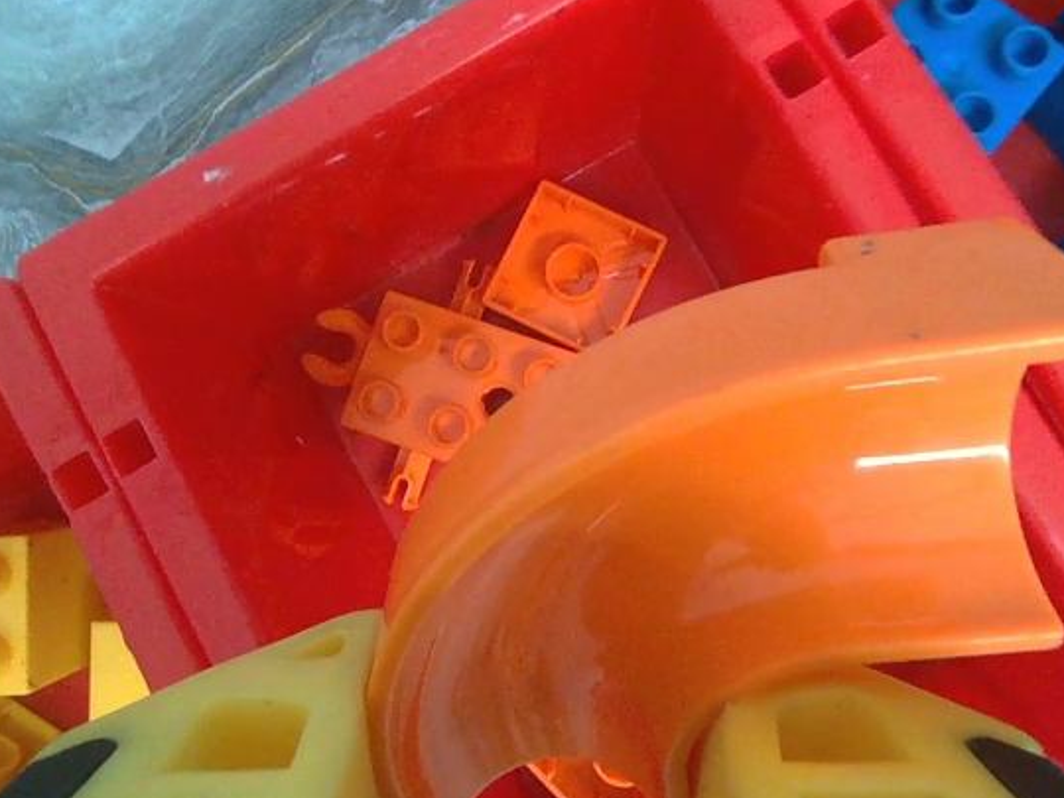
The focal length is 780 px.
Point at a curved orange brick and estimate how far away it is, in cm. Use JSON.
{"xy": [757, 489], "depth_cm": 6.5}
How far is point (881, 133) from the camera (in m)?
0.108
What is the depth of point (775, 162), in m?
0.123
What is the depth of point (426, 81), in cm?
11.4
